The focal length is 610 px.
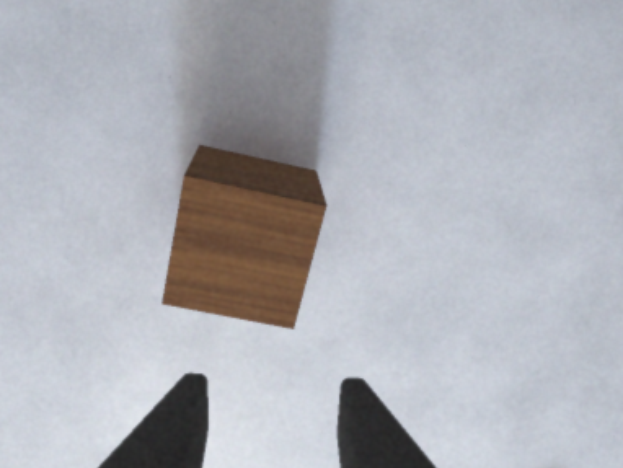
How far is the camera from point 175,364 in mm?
352

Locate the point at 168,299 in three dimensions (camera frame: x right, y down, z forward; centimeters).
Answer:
(-6.4, 2.9, 27.1)

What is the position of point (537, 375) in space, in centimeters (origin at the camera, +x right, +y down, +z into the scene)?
(13.5, 8.6, 37.1)

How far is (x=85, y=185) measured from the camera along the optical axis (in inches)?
12.32

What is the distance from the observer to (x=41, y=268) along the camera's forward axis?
32.7cm

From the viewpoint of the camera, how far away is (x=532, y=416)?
0.381 meters

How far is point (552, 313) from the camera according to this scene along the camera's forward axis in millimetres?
357

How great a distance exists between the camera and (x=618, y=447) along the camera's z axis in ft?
1.291

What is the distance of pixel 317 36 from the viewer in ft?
0.972

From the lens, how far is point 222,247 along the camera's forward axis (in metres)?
0.264

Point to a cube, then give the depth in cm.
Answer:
(243,237), 26.3 cm
